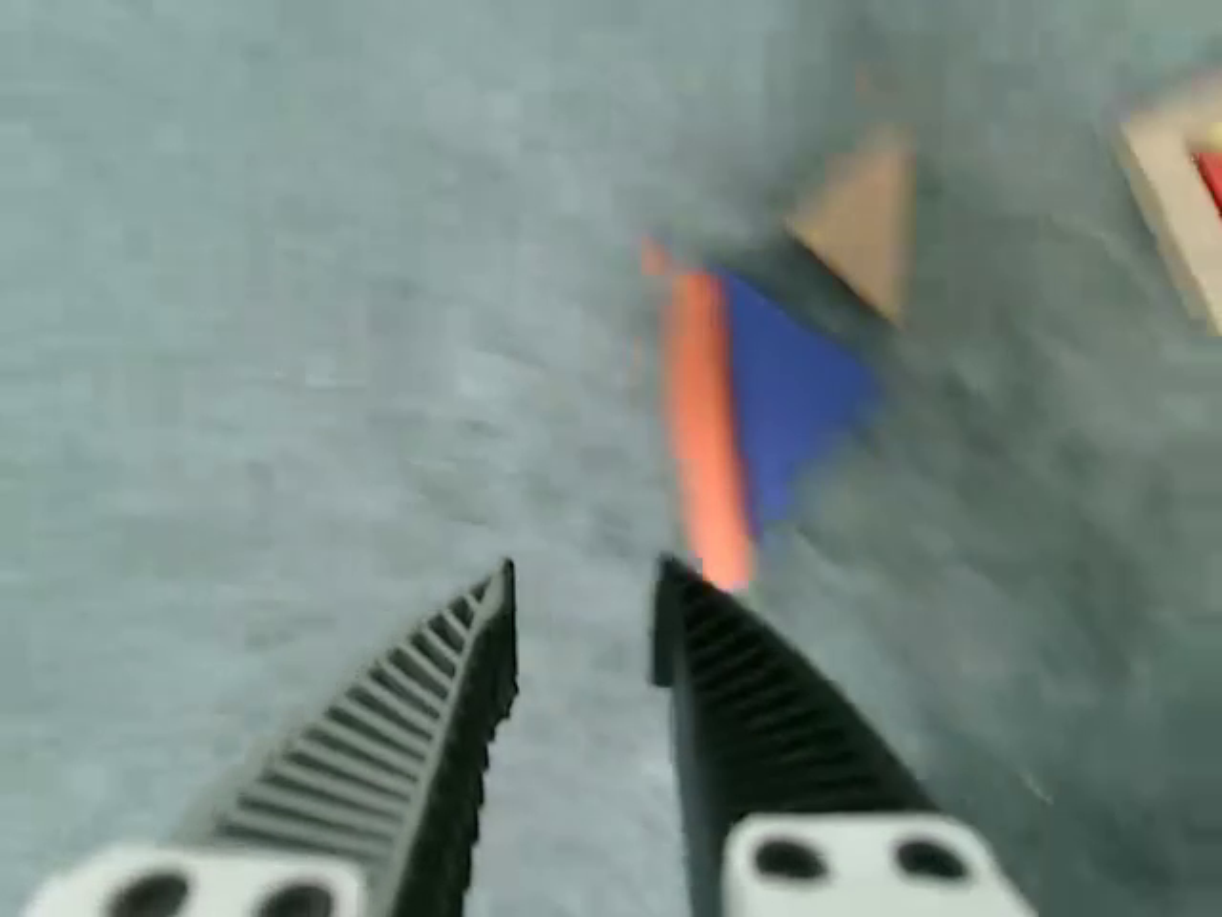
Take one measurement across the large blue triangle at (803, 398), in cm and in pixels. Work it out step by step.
Physical size ~ 3.0 cm
Edges: (735, 405), (877, 391)
Size in pixels = sqrt((877 - 735)**2 + (405 - 391)**2) = 143 px
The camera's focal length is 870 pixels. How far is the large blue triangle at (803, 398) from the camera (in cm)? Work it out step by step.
Distance from the camera = focal length * physical size / size in pixels = 870 * 3.0 / 143 = 18.3 cm
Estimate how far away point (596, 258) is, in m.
0.211
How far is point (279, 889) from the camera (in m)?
0.069
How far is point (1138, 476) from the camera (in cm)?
18.6
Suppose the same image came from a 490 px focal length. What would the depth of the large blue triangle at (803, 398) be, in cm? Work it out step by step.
Distance from the camera = focal length * physical size / size in pixels = 490 * 3.0 / 143 = 10.3 cm
